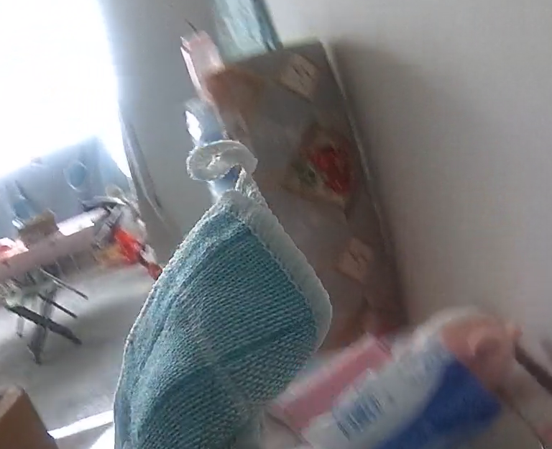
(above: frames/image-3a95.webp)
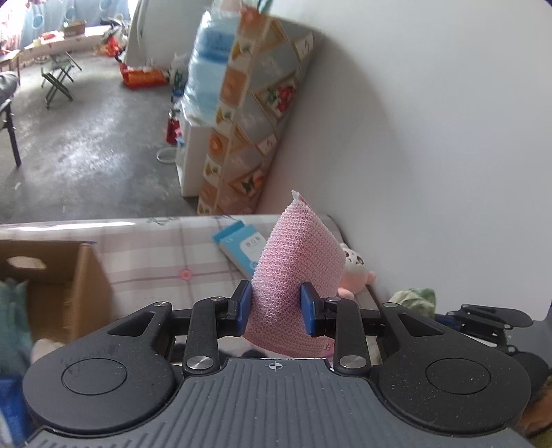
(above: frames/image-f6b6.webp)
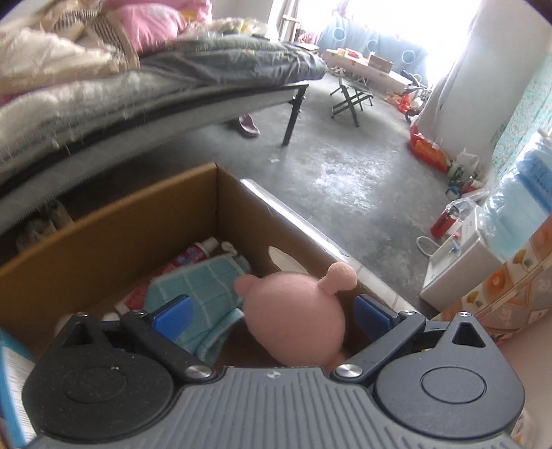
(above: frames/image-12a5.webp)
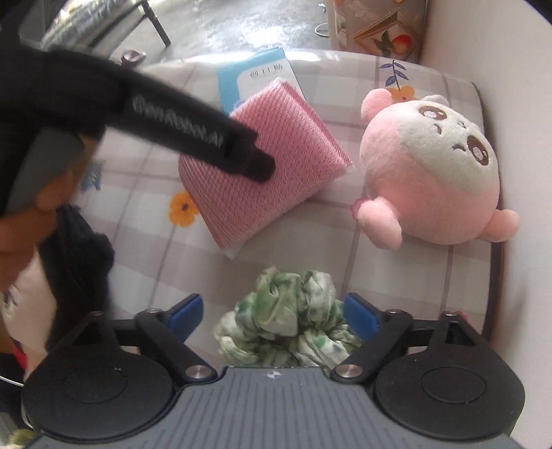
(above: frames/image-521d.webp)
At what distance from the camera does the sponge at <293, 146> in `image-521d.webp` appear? The distance between the lens and the sponge at <293, 146> in `image-521d.webp` is 5.9 inches.
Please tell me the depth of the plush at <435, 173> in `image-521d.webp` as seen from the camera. The camera sees the plush at <435, 173> in `image-521d.webp` at a depth of 3.9 inches.
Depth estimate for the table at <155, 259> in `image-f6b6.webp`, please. Relative to the camera, the table at <155, 259> in `image-f6b6.webp` sits at a depth of 14.7 inches.
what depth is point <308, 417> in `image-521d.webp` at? The range from the camera to point <308, 417> in `image-521d.webp` is 1.7 inches.
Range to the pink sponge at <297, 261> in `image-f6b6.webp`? The image puts the pink sponge at <297, 261> in `image-f6b6.webp` at a depth of 5.4 inches.
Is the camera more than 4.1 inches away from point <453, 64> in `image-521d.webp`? yes
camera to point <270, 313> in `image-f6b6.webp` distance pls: From the lens, point <270, 313> in `image-f6b6.webp` is about 5.1 inches away.
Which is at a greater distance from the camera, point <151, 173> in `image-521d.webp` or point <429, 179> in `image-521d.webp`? Ranking point <151, 173> in `image-521d.webp` and point <429, 179> in `image-521d.webp` by depth, the farther comes out as point <151, 173> in `image-521d.webp`.
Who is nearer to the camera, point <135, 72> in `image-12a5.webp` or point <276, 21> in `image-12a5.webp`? Between point <135, 72> in `image-12a5.webp` and point <276, 21> in `image-12a5.webp`, the one that comes first in depth is point <135, 72> in `image-12a5.webp`.
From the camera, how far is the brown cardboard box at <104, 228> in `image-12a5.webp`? The scene depth at the brown cardboard box at <104, 228> in `image-12a5.webp` is 8.1 inches.
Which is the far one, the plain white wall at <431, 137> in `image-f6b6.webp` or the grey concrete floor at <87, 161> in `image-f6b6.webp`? Of the plain white wall at <431, 137> in `image-f6b6.webp` and the grey concrete floor at <87, 161> in `image-f6b6.webp`, the more remote from the camera is the grey concrete floor.
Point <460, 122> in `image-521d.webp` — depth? The camera's distance to point <460, 122> in `image-521d.webp` comes out to 4.0 inches.
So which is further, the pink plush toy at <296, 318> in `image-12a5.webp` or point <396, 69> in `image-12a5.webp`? Given the pink plush toy at <296, 318> in `image-12a5.webp` and point <396, 69> in `image-12a5.webp`, the farther one from the lens is point <396, 69> in `image-12a5.webp`.
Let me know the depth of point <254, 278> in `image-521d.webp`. The camera is separated from point <254, 278> in `image-521d.webp` by 6.9 inches.
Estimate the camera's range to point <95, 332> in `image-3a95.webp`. Point <95, 332> in `image-3a95.webp` sits 90.0 inches from the camera.
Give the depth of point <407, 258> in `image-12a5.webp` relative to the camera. The image puts point <407, 258> in `image-12a5.webp` at a depth of 38.5 inches.
